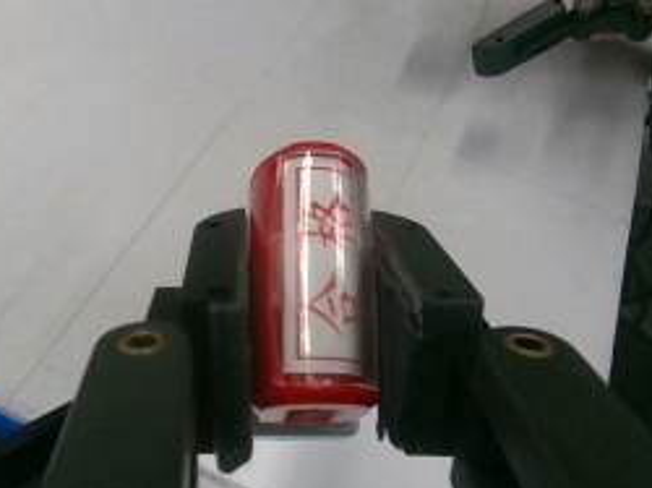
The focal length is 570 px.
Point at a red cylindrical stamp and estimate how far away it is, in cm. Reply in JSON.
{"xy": [314, 382], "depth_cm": 9.4}
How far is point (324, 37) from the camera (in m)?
0.325
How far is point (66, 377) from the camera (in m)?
0.202
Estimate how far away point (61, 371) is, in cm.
20.3
